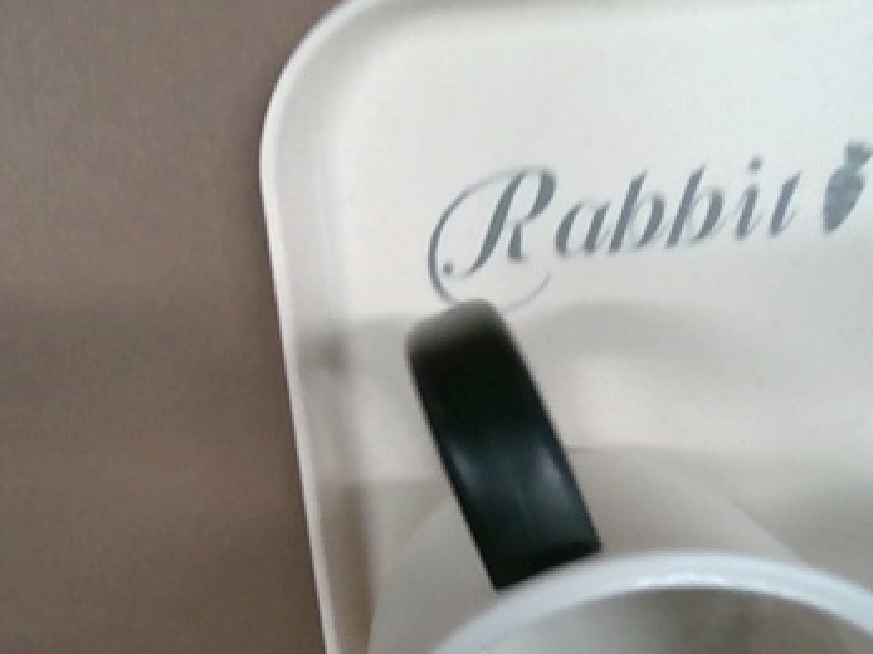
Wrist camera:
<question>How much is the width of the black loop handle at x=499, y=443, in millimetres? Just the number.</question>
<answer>15</answer>
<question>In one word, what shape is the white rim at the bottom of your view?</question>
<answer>Round</answer>
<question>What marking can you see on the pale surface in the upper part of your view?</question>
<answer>The word "Rabbit" and a carrot</answer>
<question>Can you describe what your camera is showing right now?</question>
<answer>A white mug with a black handle sits on a cream tray with grey printing, on a brown surface.</answer>
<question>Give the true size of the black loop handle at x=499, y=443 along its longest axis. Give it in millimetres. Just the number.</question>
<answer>36</answer>
